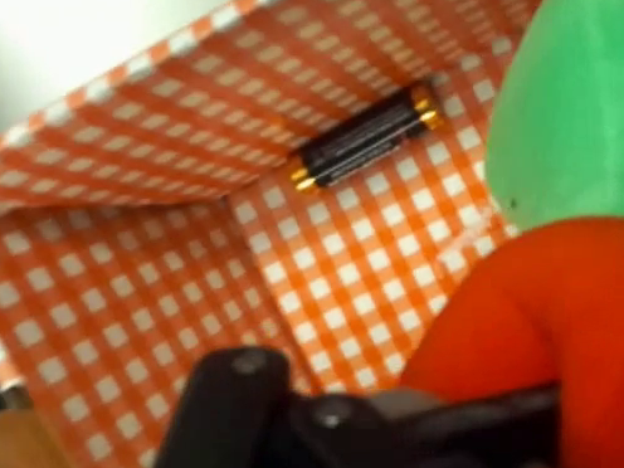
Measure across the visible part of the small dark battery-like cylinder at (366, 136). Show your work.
Real span ~ 5.2 cm
Opposite edges: (290, 179), (438, 98)
Span in the image = sqrt((438 - 290)**2 + (179 - 98)**2) = 169 px
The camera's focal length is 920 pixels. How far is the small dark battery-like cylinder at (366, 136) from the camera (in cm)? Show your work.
Depth = focal length * real span / span in the image = 920 * 5.2 / 169 = 28.3 cm
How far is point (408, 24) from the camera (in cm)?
22.6
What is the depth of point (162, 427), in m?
0.24
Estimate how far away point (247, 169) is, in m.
0.27
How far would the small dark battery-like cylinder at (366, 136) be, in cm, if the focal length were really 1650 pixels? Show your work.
Depth = focal length * real span / span in the image = 1650 * 5.2 / 169 = 50.8 cm
